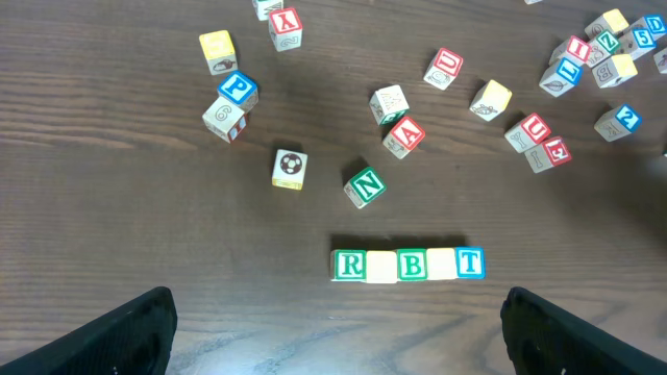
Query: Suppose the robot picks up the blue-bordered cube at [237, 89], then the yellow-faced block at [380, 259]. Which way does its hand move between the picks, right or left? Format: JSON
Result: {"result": "right"}
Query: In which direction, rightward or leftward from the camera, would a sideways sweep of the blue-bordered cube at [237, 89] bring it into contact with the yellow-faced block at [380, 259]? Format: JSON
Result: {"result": "rightward"}
